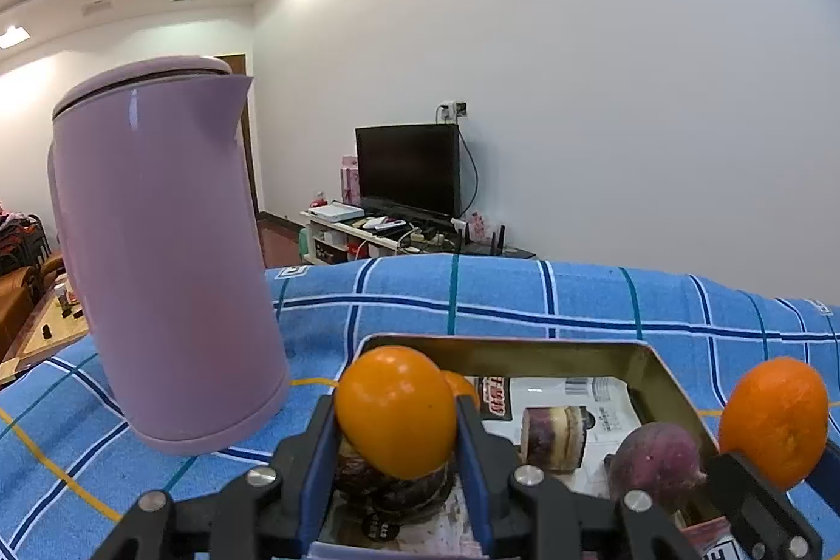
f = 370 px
**Question:** Does the smooth orange fruit near (393, 396) measure less than 50 mm from side to side? Answer yes or no.
**Answer:** yes

**Question:** How far is the tall pink cylinder near (147, 172) to the smooth orange fruit near (393, 396) (millimetres)?
**Answer:** 154

**Question:** What's nearer the camera in this picture, the tall pink cylinder or the smooth orange fruit near (393, 396)?
**Answer:** smooth orange fruit

